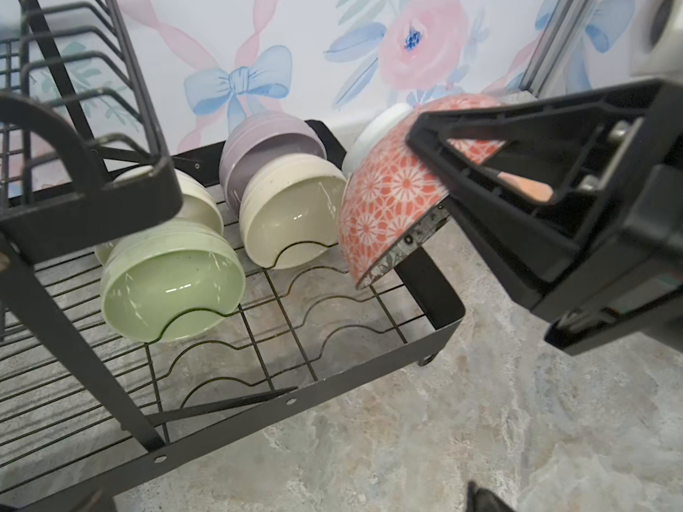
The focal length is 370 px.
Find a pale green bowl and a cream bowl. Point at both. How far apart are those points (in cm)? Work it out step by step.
Pale green bowl: pixel (146, 307), depth: about 32.9 cm
Cream bowl: pixel (270, 225), depth: about 37.2 cm
Offset in the image plane: about 13.2 cm
Depth offset = 37.2 - 32.9 = 4.3 cm
Straight-line distance = sqrt(offset in the image plane^2 + depth offset^2) = sqrt(13.2^2 + 4.3^2) = 13.9 cm
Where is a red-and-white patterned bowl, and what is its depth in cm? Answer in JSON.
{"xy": [394, 213], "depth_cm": 16.0}
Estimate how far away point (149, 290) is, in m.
0.33
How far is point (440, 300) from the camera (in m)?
0.32
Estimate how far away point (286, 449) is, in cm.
30.5
